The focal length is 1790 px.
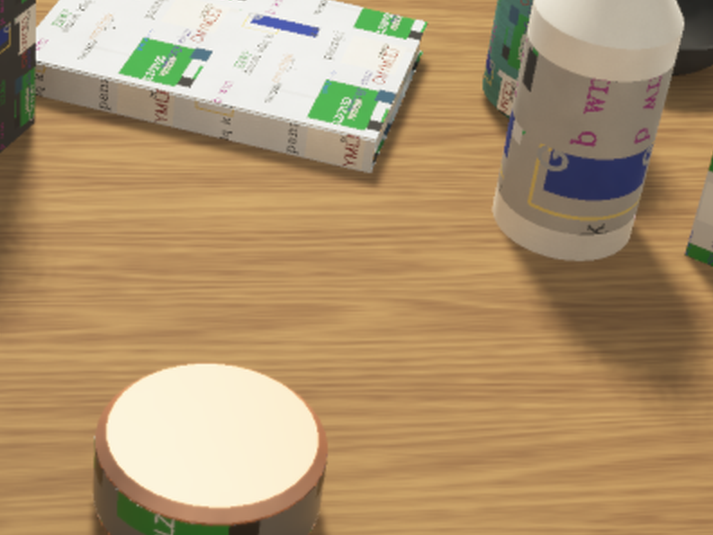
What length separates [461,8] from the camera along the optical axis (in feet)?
3.328

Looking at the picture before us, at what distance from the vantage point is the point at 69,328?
75.0cm

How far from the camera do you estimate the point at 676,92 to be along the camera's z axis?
0.967 m

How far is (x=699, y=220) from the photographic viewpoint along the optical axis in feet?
2.725
